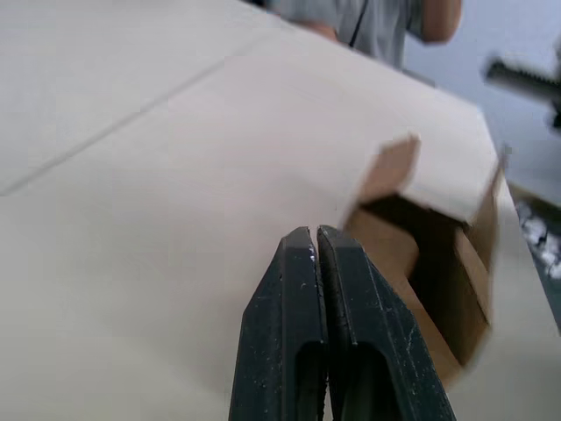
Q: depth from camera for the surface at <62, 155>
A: The depth is 24.7 centimeters.
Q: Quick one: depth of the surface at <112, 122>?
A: It's roughly 29.4 centimeters from the lens.
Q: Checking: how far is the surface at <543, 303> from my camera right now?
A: Roughly 27.5 centimeters.
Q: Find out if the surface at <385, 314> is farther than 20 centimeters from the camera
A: No
